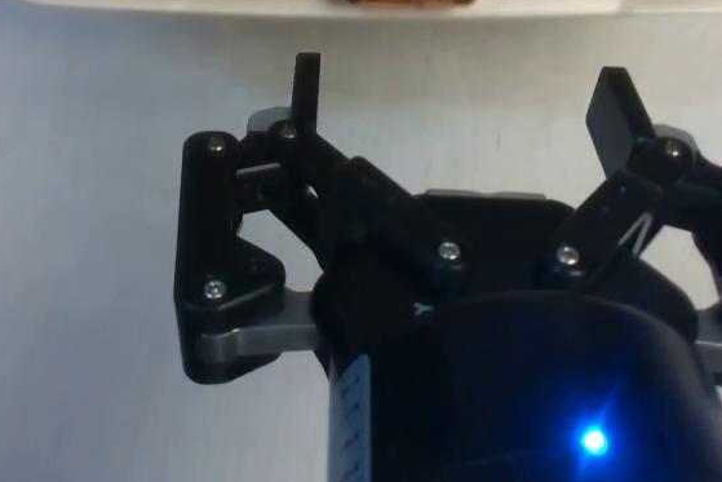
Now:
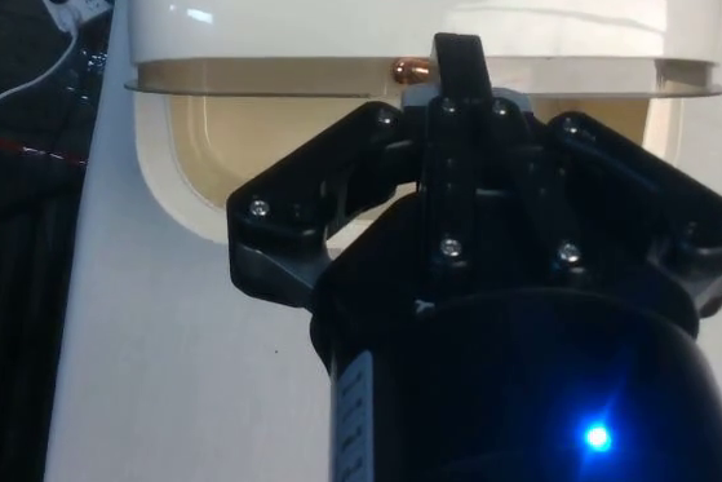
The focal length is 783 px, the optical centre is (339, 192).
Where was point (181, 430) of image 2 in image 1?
[36, 381]
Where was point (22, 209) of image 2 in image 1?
out of view
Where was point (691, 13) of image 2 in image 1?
out of view
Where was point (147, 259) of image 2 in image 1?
out of view
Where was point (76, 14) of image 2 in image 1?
out of view
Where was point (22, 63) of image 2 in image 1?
out of view
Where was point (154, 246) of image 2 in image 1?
out of view
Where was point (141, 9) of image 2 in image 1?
out of view
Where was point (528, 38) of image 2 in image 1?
out of view
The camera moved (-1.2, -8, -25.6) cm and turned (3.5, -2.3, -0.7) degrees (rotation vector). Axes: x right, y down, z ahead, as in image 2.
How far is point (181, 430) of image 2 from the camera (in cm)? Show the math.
Same point in image 1: (36, 381)
Lens distortion: small
Without the rotation = (36, 381) rotated by (-3.5, 2.3, 0.7) degrees = (64, 426)
Shift in x = 64 - 181 = -117 px
Pixels from centre = 64 - 339 = -275 px
Depth = (focal length * move right - pixels from centre * move ahead) / shift = (783 * (-1.2) - (-275) * (-25.6)) / (-117) = (-939.6 - 7040) / (-117) = -7979.6 / (-117) = 68.2 cm
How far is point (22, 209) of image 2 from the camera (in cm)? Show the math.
Same point in image 1: out of view, so can't triangulate
Estimated depth ~ 112.7 cm
